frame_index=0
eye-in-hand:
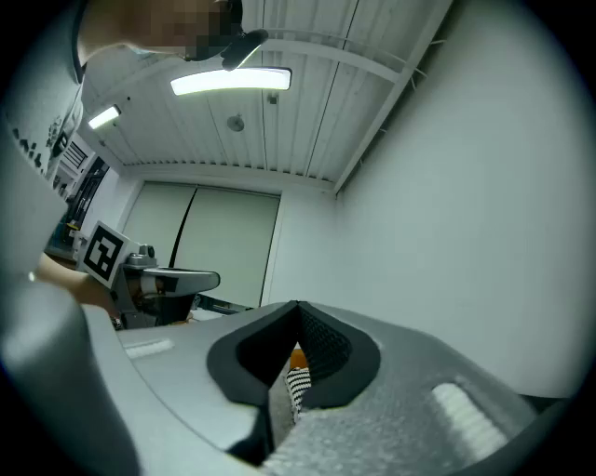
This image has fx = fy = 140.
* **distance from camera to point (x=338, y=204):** 230cm.
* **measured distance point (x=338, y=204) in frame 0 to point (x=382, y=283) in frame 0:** 155cm.
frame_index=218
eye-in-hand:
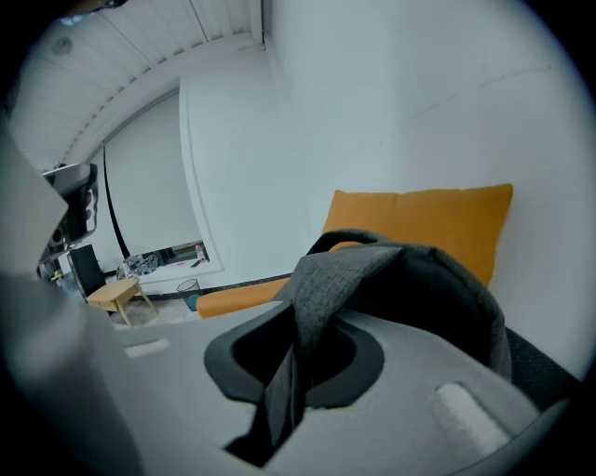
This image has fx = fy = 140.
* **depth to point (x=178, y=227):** 125cm.
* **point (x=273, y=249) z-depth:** 131cm.
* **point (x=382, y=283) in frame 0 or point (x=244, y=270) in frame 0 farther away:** Point (x=244, y=270) in frame 0.
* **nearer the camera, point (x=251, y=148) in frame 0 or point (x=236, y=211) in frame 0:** Point (x=251, y=148) in frame 0.
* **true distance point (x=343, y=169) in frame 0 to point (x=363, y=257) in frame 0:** 143cm.
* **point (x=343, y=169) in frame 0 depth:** 205cm.
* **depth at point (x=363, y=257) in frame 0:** 144cm.
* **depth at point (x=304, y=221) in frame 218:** 127cm.
